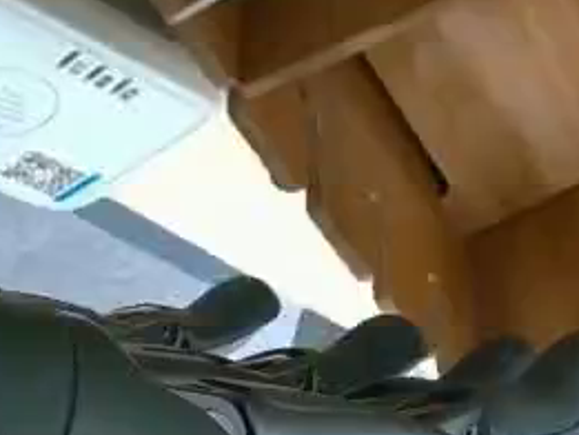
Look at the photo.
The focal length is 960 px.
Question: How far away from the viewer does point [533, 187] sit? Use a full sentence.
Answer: As far as I can tell, point [533, 187] is 0.23 m from the camera.

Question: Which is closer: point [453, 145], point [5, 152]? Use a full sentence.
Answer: Looking at point [453, 145] and point [5, 152], what sits nearer the lens is point [453, 145].

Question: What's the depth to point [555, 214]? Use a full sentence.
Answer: The depth of point [555, 214] is 0.23 m.

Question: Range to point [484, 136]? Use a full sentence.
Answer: The picture puts point [484, 136] at a depth of 0.22 m.

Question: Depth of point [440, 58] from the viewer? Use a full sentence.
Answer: The picture puts point [440, 58] at a depth of 0.21 m.

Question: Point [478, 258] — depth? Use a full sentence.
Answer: Along the camera's viewing axis, point [478, 258] is 0.24 m out.

